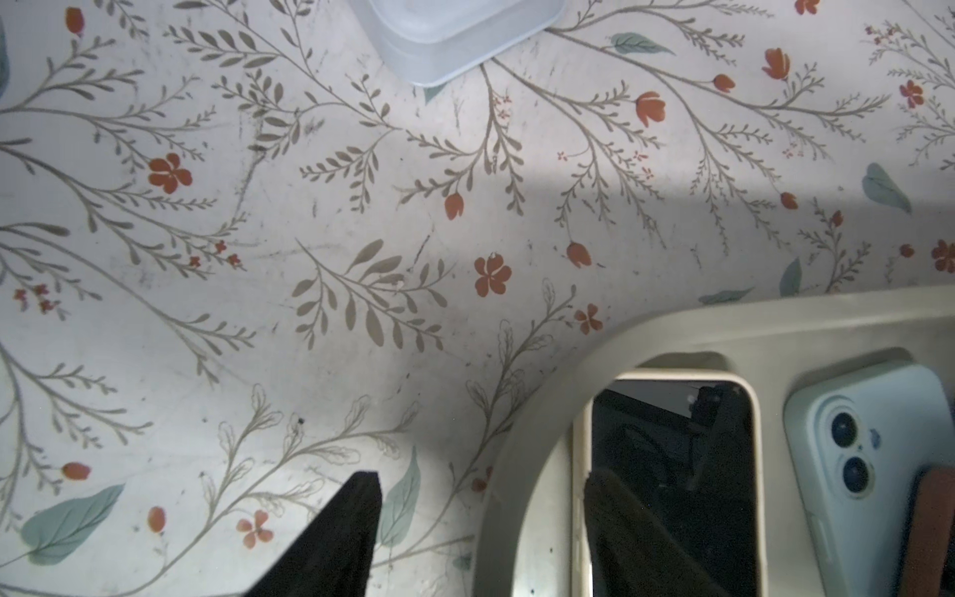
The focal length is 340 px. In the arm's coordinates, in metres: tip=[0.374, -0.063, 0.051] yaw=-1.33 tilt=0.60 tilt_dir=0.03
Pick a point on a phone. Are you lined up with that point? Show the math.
Phone: at (870, 428)
Where the gripper would land if lowered straight down: (477, 487)
Error right in the image ≈ 0.177 m
Error up in the image ≈ 0.003 m
Image right, in the arm's axes = (cos(yaw), sin(yaw)) = (cos(-1.33), sin(-1.33)) = (0.238, -0.971)
Image up, in the arm's axes = (-sin(yaw), cos(yaw)) = (0.971, 0.238)
Move = error right × image right + error up × image up = 0.177 × (0.238, -0.971) + 0.003 × (0.971, 0.238) = (0.045, -0.171) m
Goal = tip + move = (0.374, -0.063) + (0.045, -0.171) = (0.419, -0.234) m
Length of the move = √(0.045² + (-0.171)²) = 0.177 m
Lined up (within 0.02 m)? 0.177 ≥ 0.02, so no
